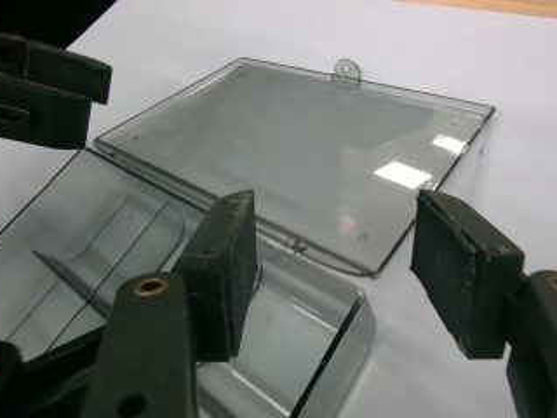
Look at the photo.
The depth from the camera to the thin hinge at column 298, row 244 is 5.4 inches.
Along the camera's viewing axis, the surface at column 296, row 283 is 6.9 inches out.
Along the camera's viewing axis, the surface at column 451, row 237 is 3.1 inches out.
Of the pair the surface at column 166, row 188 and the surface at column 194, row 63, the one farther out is the surface at column 194, row 63.
